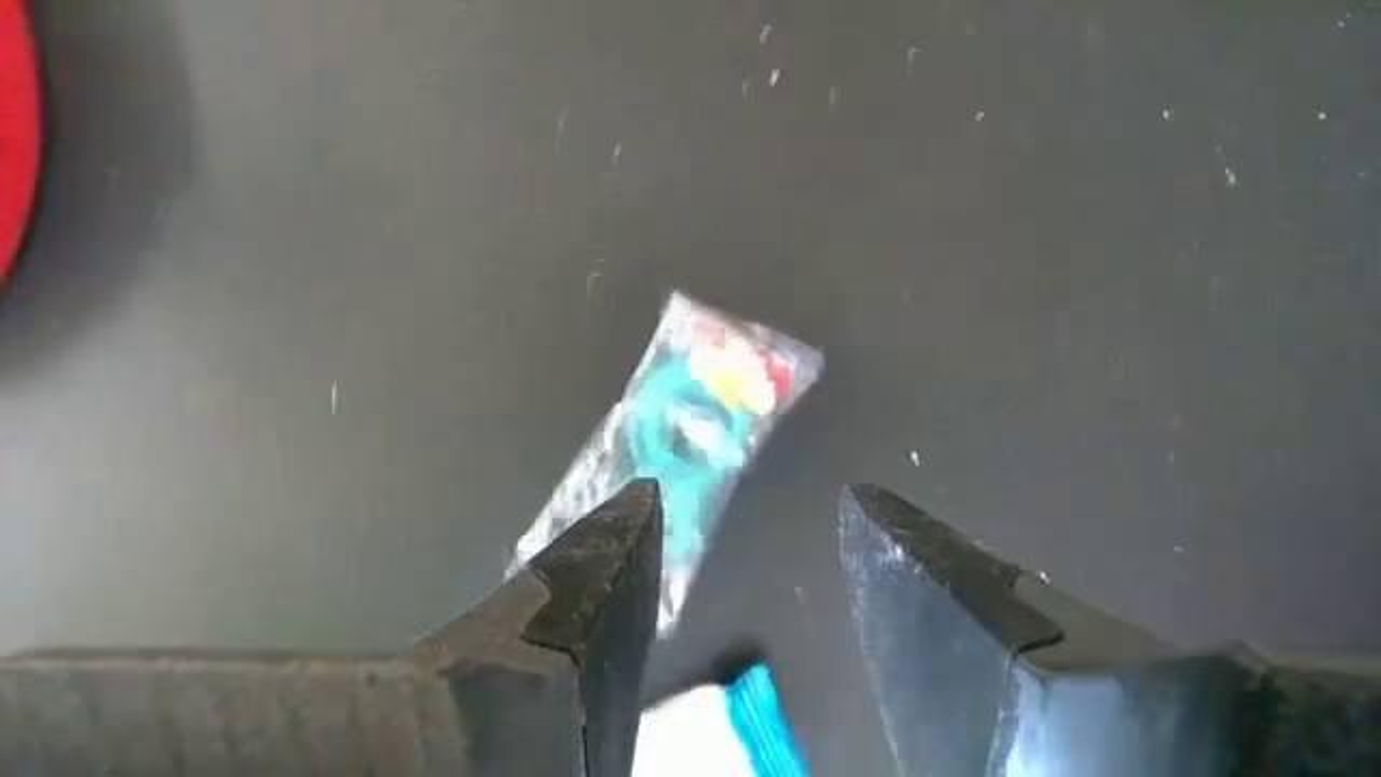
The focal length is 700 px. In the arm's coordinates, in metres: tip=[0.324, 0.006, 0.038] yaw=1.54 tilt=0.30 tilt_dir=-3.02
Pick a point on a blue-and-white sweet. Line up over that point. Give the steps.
Blue-and-white sweet: at (723, 730)
Spot straight below the gripper: (751, 468)
Gap right in the image ≈ -0.005 m
Gap up in the image ≈ -0.057 m
Image right, in the arm's axes = (cos(yaw), sin(yaw)) = (cos(1.54), sin(1.54)) = (0.031, 1.000)
Image up, in the arm's axes = (-sin(yaw), cos(yaw)) = (-1.000, 0.031)
Move = gap right * image right + gap up * image up = -0.005 * (0.031, 1.000) + (-0.057) * (-1.000, 0.031) = (0.057, -0.007) m
Target = tip + move = (0.324, 0.006) + (0.057, -0.007) = (0.381, -0.001) m
Distance to move = sqrt(0.057^2 + (-0.007)^2) = 0.057 m
Lined up before the move (within 0.02 m)? 0.057 >= 0.02, so no
